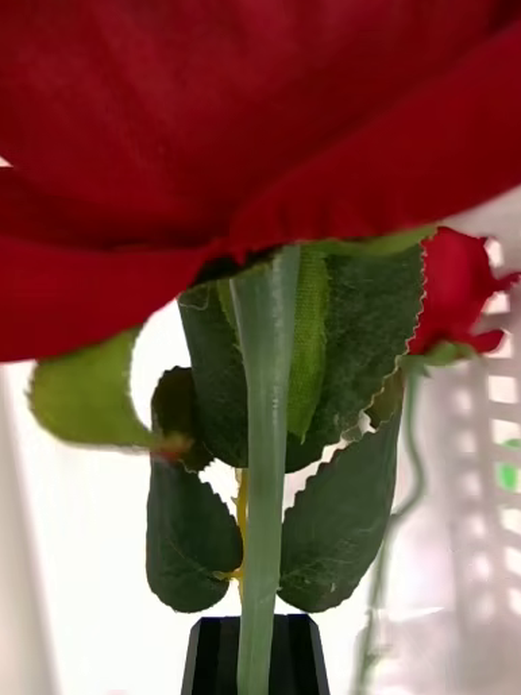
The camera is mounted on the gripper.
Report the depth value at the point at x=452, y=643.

315 millimetres

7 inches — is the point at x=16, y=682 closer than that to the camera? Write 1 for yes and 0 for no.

0

